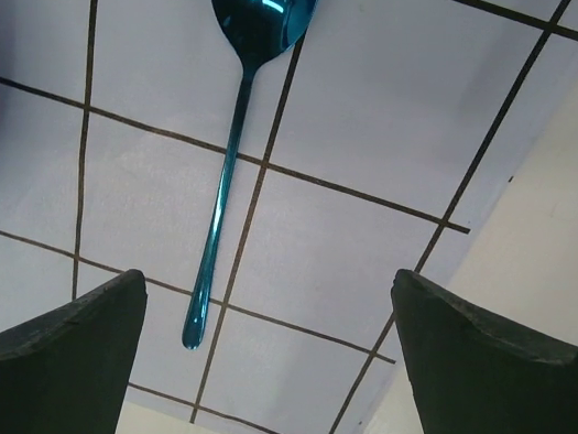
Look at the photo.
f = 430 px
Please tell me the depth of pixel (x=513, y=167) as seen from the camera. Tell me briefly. 0.178 metres from the camera.
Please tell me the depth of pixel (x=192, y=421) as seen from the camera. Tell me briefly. 0.267 metres from the camera.
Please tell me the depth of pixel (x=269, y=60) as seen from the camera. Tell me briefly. 0.169 metres from the camera.
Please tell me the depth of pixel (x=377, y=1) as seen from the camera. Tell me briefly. 0.158 metres from the camera.
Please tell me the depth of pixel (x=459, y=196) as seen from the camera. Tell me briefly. 0.186 metres from the camera.
